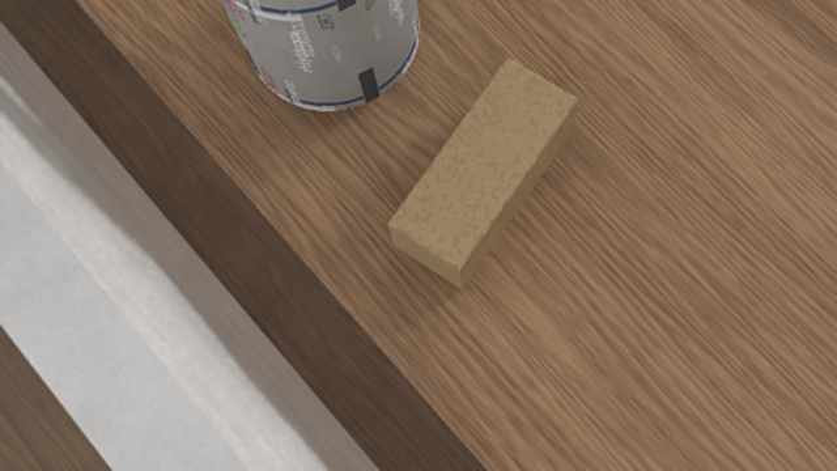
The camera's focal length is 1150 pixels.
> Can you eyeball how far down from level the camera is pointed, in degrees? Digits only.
73
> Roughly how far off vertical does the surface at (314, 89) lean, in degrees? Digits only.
0
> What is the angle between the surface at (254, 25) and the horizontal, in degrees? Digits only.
90
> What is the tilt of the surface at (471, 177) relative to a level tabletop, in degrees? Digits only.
0
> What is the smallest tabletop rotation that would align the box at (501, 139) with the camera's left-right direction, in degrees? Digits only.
55
